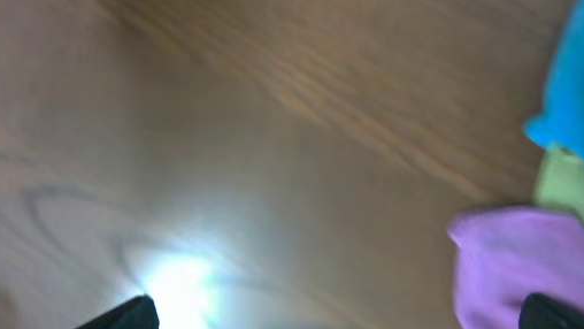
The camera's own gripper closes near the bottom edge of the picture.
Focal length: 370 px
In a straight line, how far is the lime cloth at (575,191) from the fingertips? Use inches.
Roughly 15.2 inches.
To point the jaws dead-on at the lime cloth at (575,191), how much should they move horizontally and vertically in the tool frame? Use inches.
Right: 9.9 inches and down: 3.7 inches.
